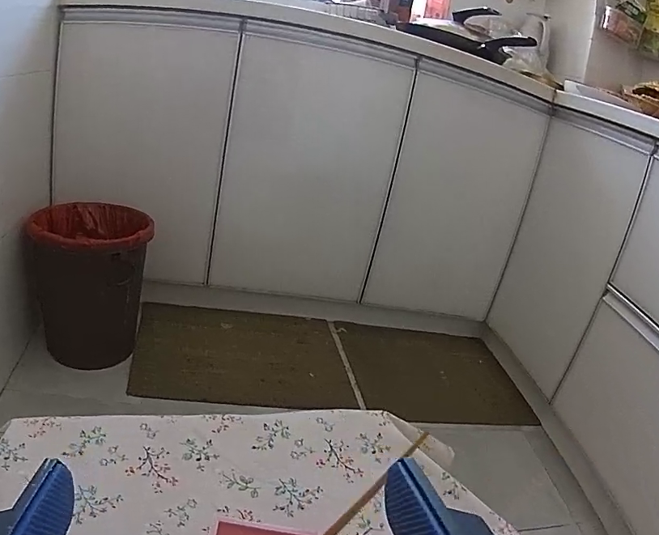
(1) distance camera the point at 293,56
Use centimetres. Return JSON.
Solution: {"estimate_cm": 103.5}
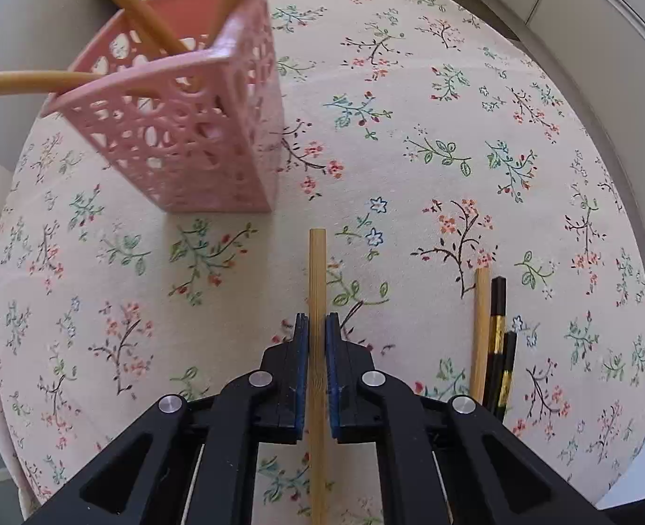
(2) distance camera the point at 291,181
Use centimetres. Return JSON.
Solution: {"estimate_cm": 15.5}
